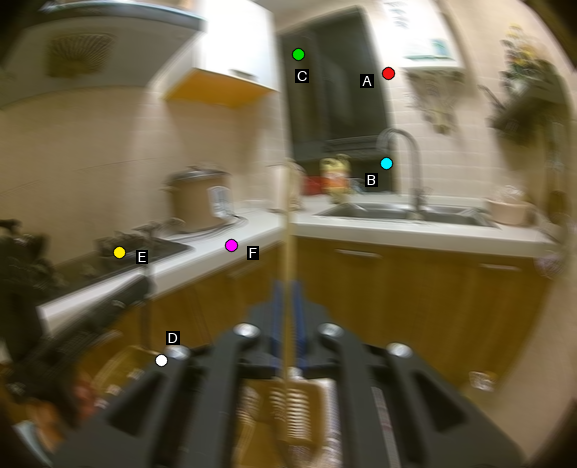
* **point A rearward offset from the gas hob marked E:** 36 centimetres.
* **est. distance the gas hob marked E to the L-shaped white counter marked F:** 39 centimetres.
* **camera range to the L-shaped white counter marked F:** 62 centimetres.
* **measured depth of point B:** 116 centimetres.
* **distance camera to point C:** 126 centimetres.
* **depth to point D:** 6 centimetres.
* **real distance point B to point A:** 56 centimetres.
